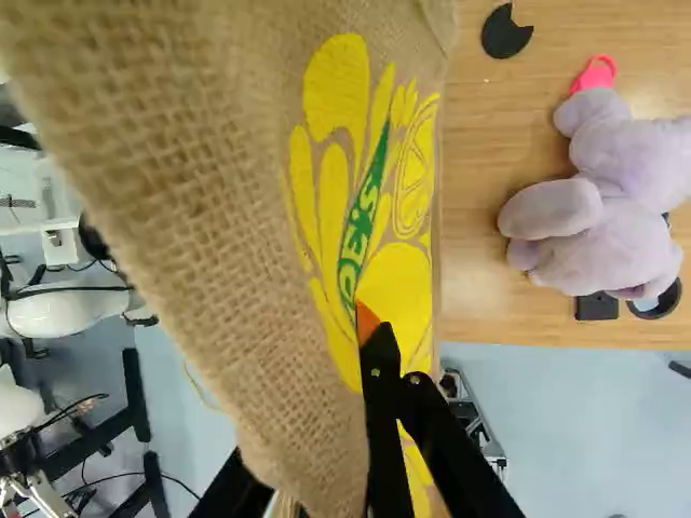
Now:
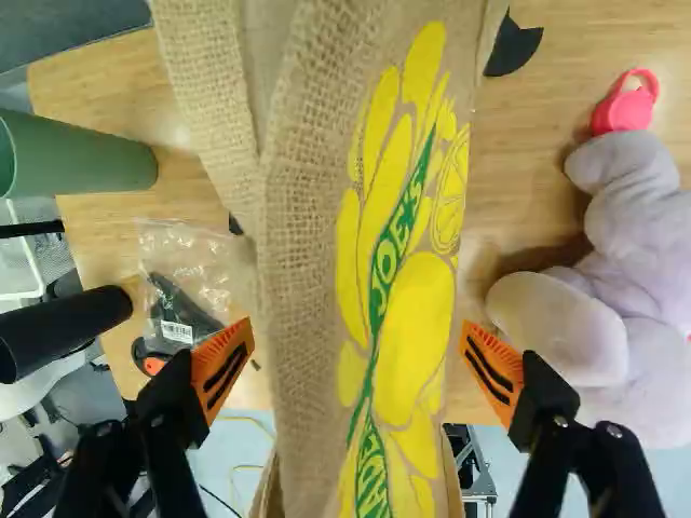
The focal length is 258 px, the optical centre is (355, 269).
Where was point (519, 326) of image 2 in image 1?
[523, 220]
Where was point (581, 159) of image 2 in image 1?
[563, 111]
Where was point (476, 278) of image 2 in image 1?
[487, 208]
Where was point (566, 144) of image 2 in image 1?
[554, 105]
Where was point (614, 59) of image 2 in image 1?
[584, 49]
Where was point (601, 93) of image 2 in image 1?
[576, 71]
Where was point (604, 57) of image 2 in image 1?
[576, 47]
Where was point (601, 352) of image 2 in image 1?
[581, 205]
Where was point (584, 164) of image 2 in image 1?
[565, 114]
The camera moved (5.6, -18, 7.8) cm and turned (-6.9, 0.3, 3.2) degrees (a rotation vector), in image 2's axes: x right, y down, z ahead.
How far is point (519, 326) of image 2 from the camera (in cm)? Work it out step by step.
Match in image 1: (523, 220)
Lens distortion: small
Without the rotation = (523, 220) rotated by (6.9, -0.3, -3.2) degrees = (523, 177)
Disparity in y = 177 − 326 = -149 px
Pixels from centre = 177 − 269 = -92 px
Depth = (focal length × move down − pixels from centre × move ahead) ÷ disparity = (258 × (-18) − (-92) × 7.8) ÷ (-149) = (-4644 − (-717.6)) ÷ (-149) = -3926.4 ÷ (-149) = 26.4 cm
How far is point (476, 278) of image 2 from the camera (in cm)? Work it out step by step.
Match in image 1: (487, 208)
Lens distortion: small
Without the rotation = (487, 208) rotated by (6.9, -0.3, -3.2) degrees = (486, 167)
Disparity in y = 167 − 278 = -111 px
Pixels from centre = 167 − 269 = -102 px
Depth = (focal length × move down − pixels from centre × move ahead) ÷ disparity = (258 × (-18) − (-102) × 7.8) ÷ (-111) = (-4644 − (-795.6)) ÷ (-111) = -3848.4 ÷ (-111) = 34.7 cm
